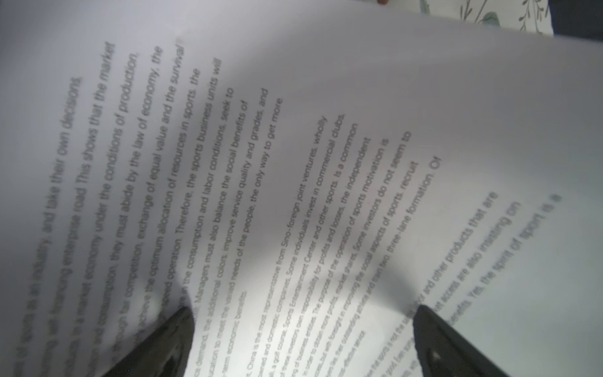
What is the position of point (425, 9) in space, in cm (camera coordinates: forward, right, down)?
(13.3, 7.3, -9.9)

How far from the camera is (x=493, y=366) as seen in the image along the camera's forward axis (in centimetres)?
6.2

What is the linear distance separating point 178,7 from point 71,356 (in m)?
0.120

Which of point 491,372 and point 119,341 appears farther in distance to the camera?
point 119,341

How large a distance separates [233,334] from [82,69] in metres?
0.107

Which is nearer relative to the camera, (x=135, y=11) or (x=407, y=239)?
(x=135, y=11)

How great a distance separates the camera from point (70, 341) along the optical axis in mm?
79

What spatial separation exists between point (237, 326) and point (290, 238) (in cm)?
4.5

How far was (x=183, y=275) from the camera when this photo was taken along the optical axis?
0.089 meters

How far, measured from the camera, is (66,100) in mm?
70

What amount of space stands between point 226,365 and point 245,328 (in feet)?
0.060

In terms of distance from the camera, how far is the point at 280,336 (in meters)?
0.103

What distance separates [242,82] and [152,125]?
1.35 inches

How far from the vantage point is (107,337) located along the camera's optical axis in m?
0.083

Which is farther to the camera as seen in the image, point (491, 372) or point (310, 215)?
point (310, 215)

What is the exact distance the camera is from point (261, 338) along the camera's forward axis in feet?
0.335

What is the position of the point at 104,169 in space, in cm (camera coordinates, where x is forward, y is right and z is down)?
(7.6, -6.6, -0.6)

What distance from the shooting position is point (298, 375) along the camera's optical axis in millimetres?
110

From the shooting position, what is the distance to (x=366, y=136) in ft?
0.289

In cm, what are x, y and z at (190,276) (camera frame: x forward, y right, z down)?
(9.0, -4.5, 3.3)

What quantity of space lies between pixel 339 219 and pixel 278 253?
2.9 centimetres
